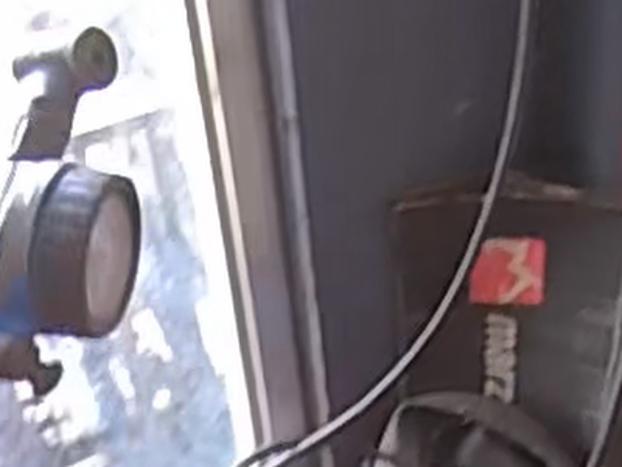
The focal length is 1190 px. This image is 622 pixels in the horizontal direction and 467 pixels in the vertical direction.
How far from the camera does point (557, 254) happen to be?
1.135 metres

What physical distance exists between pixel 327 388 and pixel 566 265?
264 mm

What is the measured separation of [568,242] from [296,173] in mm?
272

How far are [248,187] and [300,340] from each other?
0.179m

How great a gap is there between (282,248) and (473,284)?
0.192 m

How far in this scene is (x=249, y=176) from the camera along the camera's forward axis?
3.512 ft

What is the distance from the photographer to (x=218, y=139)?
3.412 ft

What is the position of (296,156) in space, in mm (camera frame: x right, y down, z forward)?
(-13, -67, 1048)

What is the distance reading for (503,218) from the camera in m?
1.124

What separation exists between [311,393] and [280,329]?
0.079m

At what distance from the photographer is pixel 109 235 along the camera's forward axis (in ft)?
1.424

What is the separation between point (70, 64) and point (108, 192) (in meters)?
0.066

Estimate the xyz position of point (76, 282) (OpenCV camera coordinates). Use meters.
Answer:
(-0.081, 0.017, 0.411)

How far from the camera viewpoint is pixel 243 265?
43.71 inches

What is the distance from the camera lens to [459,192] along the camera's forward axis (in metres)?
1.113

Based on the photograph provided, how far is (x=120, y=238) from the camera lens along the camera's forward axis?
443mm

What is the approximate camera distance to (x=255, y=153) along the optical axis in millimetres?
1061

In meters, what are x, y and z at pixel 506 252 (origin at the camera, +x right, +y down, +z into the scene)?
(0.187, 0.019, 1.140)
